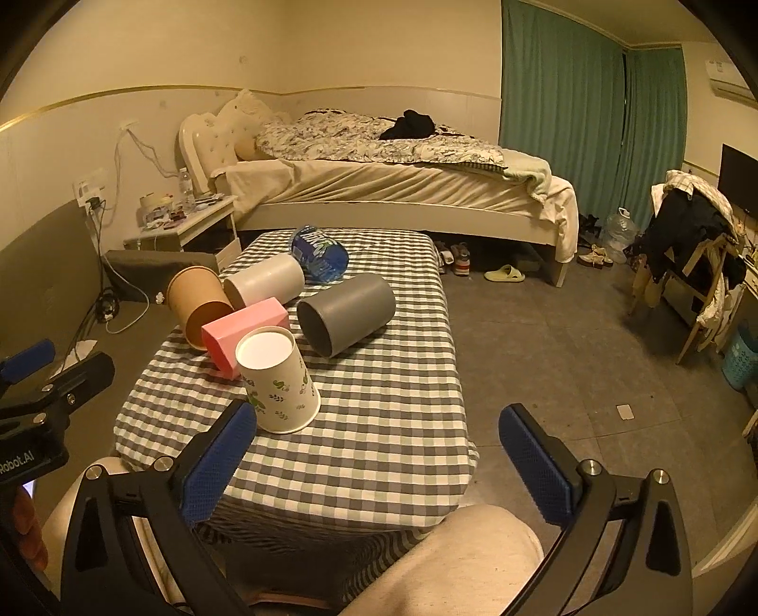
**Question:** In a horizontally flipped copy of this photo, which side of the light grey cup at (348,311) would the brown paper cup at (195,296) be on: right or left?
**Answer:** Right.

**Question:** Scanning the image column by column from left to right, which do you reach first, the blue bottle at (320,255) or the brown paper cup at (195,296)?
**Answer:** The brown paper cup.

